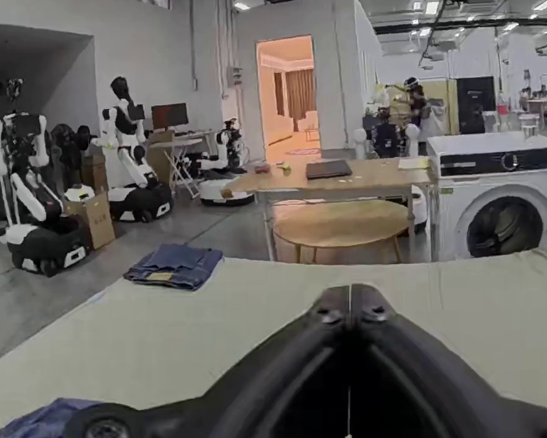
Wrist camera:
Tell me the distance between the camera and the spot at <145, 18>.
4.89 m

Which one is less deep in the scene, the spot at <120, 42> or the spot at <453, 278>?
the spot at <453, 278>

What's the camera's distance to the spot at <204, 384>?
0.65 m

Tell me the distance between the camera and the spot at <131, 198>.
3.53 m

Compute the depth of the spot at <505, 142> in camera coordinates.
1.27 m

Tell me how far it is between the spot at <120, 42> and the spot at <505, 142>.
5.19 m

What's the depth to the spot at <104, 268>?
2.64 m

